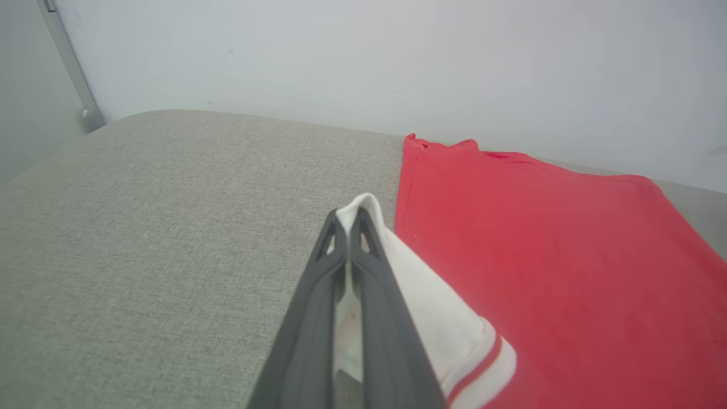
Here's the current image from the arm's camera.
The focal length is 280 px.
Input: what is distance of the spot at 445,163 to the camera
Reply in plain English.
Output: Its depth is about 0.348m.
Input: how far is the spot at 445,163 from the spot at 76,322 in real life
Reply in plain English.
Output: Looks like 0.356m.
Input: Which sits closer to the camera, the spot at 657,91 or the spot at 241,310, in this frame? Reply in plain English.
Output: The spot at 241,310 is closer to the camera.
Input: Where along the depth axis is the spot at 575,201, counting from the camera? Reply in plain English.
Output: Estimated at 0.317m.
